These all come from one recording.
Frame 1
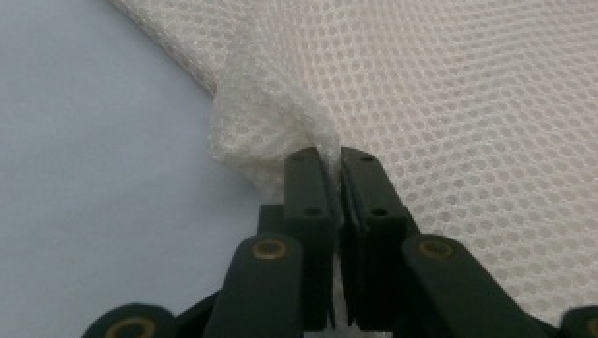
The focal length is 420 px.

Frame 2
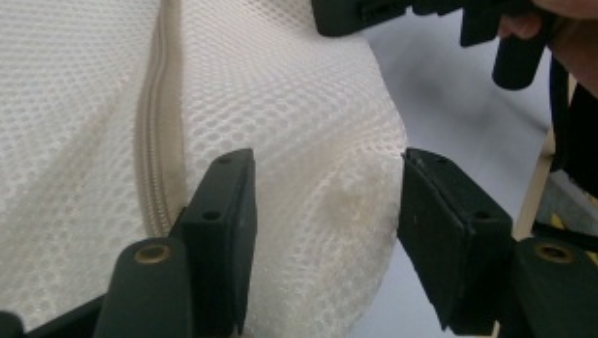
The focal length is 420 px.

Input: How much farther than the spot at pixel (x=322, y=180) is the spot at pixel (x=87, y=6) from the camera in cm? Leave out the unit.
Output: 6.1
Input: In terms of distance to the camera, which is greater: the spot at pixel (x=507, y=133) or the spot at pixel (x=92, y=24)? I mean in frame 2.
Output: spot at pixel (x=507, y=133)
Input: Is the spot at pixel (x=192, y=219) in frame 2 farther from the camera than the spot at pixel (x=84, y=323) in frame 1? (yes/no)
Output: no
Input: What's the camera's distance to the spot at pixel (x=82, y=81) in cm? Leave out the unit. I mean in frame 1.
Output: 12.6
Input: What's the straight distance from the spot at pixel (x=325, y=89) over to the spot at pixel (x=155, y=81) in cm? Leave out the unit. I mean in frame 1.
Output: 5.4
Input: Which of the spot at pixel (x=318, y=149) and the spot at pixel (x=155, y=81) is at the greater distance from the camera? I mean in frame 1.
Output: spot at pixel (x=155, y=81)
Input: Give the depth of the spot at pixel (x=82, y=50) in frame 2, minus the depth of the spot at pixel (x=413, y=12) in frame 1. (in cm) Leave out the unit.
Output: 2.5
